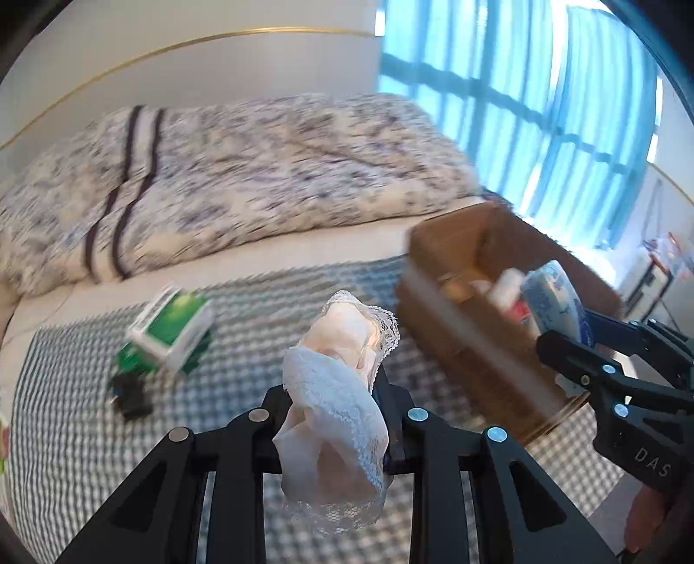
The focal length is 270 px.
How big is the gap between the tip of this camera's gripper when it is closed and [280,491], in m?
0.19

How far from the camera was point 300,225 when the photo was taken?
0.52 metres

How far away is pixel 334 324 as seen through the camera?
0.11 meters

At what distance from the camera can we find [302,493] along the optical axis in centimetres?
6.5

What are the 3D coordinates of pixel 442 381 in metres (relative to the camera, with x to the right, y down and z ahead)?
(0.134, 0.107, 0.309)

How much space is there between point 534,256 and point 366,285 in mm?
284

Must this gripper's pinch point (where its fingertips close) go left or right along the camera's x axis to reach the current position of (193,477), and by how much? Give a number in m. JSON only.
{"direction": "left", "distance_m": 0.039}

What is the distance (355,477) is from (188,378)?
0.32m

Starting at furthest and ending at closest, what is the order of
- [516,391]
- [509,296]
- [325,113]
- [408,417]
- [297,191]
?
[325,113], [297,191], [509,296], [516,391], [408,417]

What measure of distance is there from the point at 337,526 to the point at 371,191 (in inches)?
22.06

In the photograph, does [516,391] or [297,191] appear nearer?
[516,391]

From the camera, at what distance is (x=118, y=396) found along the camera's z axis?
0.23m

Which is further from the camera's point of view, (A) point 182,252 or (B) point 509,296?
(A) point 182,252

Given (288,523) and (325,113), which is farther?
(325,113)

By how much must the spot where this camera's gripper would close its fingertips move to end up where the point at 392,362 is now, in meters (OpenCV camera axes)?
(0.071, 0.048, 0.199)

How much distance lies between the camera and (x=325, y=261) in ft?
1.56

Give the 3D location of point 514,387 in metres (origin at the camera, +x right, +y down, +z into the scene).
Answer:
(0.180, 0.092, 0.217)

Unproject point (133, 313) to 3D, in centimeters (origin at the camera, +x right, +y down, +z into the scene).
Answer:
(-35.6, 2.9, 36.9)

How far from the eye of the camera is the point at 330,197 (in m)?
0.51

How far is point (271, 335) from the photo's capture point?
361 mm

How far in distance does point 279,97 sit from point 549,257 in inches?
34.82

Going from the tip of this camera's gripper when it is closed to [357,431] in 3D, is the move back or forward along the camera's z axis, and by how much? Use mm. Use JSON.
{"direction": "back", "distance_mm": 63}

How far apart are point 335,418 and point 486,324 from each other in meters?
0.21

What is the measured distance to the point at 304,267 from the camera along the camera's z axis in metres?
0.44

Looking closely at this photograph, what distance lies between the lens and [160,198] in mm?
514

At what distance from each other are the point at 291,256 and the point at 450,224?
28.8 cm

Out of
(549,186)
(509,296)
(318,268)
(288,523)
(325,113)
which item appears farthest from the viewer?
(549,186)
